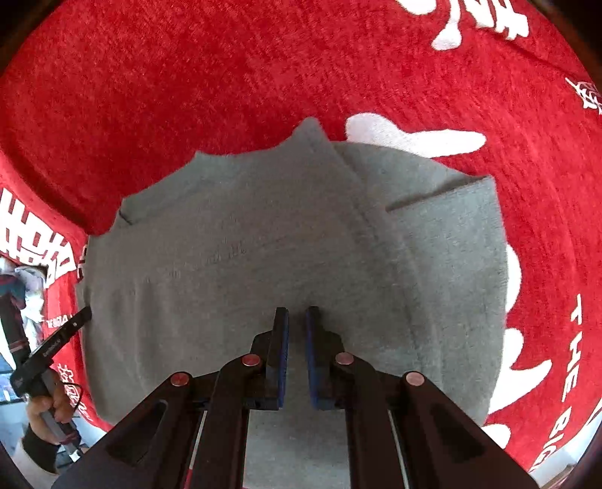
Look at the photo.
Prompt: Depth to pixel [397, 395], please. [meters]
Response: Estimated at 0.060 m.

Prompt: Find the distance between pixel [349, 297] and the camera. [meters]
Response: Around 0.116 m.

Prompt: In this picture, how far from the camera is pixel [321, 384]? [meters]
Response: 0.067 m from the camera.

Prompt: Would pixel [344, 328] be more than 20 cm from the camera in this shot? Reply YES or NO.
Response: NO.

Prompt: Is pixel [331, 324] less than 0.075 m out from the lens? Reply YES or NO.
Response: NO.

